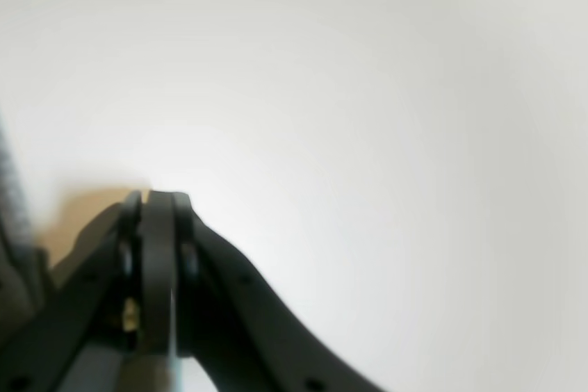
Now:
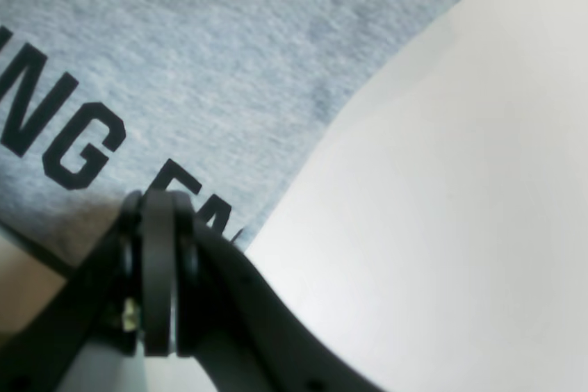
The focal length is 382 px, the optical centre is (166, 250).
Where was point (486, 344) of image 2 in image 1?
out of view
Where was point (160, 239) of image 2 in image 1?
on the gripper
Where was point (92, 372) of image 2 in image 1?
on the gripper
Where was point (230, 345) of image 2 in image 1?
on the gripper
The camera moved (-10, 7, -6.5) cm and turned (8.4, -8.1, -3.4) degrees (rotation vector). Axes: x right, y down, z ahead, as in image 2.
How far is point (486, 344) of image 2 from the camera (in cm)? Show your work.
Same point in image 1: out of view, so can't triangulate
Estimated depth ≈ 17.0 cm
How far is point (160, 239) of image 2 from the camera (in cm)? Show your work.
Same point in image 1: it moves with the camera, so can't triangulate
Estimated depth ≈ 9.2 cm
